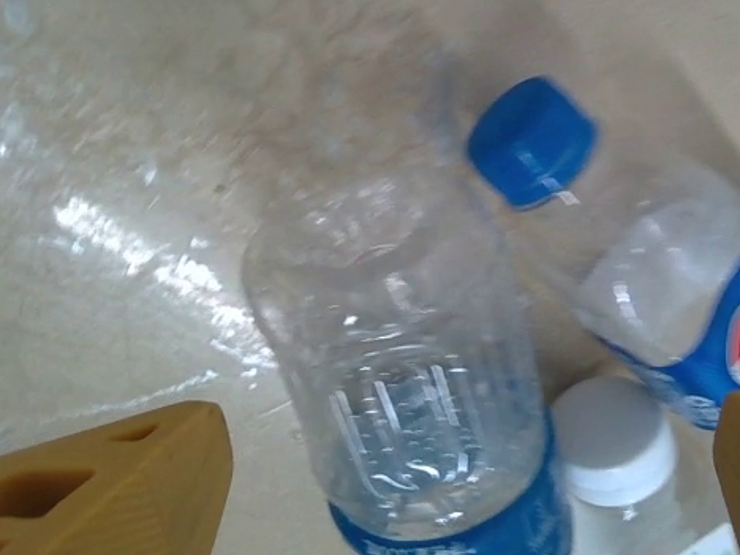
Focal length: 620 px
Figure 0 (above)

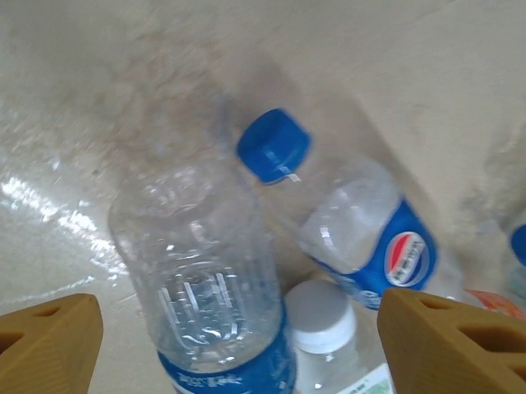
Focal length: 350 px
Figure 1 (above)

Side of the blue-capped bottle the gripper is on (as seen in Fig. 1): left
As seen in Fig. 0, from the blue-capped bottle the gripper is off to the left.
